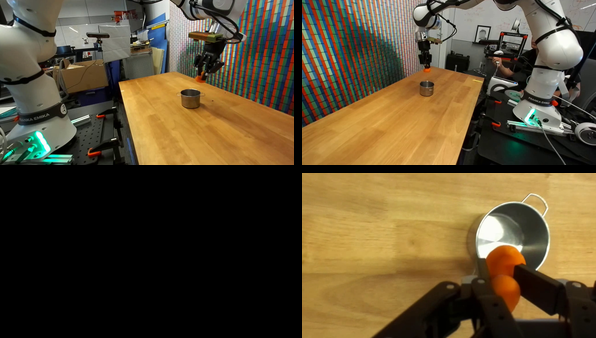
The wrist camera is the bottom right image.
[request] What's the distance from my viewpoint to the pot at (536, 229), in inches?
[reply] The camera is 11.0 in from the pot at (536, 229).
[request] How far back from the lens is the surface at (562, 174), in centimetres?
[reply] The depth is 32.2 cm.
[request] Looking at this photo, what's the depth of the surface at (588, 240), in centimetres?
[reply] The camera is 33.7 cm from the surface at (588, 240).
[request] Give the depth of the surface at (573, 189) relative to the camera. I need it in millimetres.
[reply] That's 326 mm.
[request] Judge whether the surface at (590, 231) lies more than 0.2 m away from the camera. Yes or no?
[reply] yes
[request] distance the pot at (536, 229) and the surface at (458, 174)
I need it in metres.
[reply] approx 0.136 m
